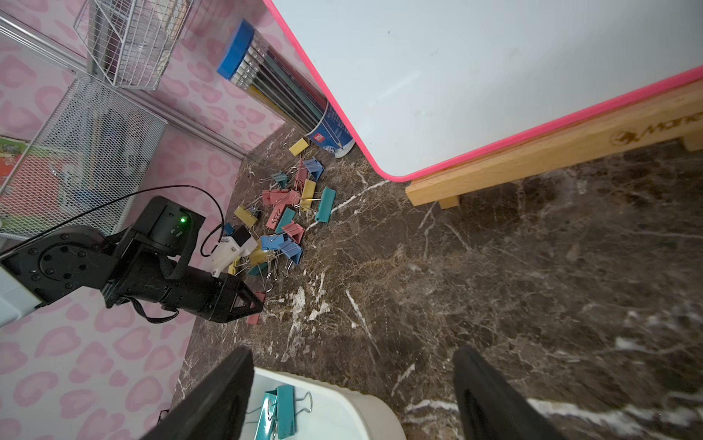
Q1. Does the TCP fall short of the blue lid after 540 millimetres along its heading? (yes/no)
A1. no

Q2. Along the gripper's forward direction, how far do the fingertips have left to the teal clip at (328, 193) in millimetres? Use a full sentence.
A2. Along the gripper's pointing direction, the teal clip at (328, 193) lies ahead of the fingertips by 311 millimetres.

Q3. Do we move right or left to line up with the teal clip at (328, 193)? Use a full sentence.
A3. Aligning the TCP with the teal clip at (328, 193) requires a shift to the left.

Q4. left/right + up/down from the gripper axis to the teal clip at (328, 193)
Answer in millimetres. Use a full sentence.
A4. To line the gripper up with the teal clip at (328, 193) in its own frame, it should move 36 millimetres to the left and 52 millimetres down.

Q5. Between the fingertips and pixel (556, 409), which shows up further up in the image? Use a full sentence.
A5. The fingertips are further up in the image.

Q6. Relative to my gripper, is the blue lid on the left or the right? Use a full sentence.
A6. The side of the gripper that the blue lid is on is the left.

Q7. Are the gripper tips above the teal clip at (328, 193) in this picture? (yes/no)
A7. No.

